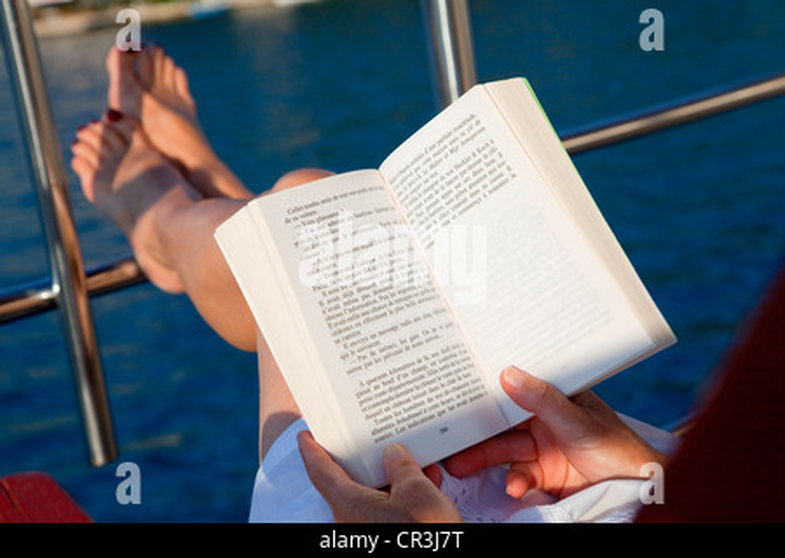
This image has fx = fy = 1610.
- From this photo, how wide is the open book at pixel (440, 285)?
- roughly 20.5 centimeters
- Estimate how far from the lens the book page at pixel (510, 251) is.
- roughly 91.7 centimeters
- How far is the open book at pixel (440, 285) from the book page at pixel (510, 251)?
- roughly 5.1 centimeters
